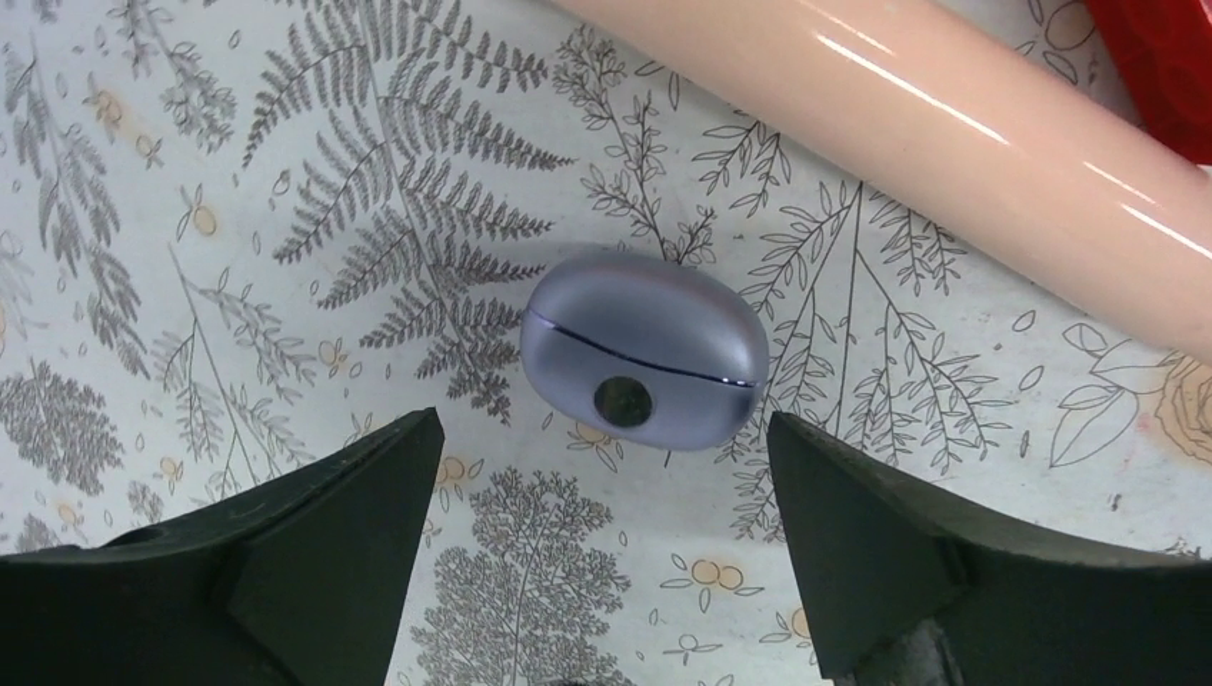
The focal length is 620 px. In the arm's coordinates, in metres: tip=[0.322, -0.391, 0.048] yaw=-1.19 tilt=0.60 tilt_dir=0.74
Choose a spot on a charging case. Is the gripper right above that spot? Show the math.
Charging case: at (645, 349)
Spot straight below the gripper: (606, 416)
Gap right in the image ≈ 0.009 m
Gap up in the image ≈ 0.018 m
Image right, in the arm's axes = (cos(yaw), sin(yaw)) = (cos(-1.19), sin(-1.19)) = (0.372, -0.928)
Image up, in the arm's axes = (-sin(yaw), cos(yaw)) = (0.928, 0.372)
Move = gap right * image right + gap up * image up = 0.009 * (0.372, -0.928) + 0.018 * (0.928, 0.372) = (0.020, -0.002) m
Target = tip + move = (0.322, -0.391) + (0.020, -0.002) = (0.342, -0.393) m
Distance to move = sqrt(0.020^2 + (-0.002)^2) = 0.02010 m
Lined up (within 0.02 m)? 0.02010 >= 0.02, so no
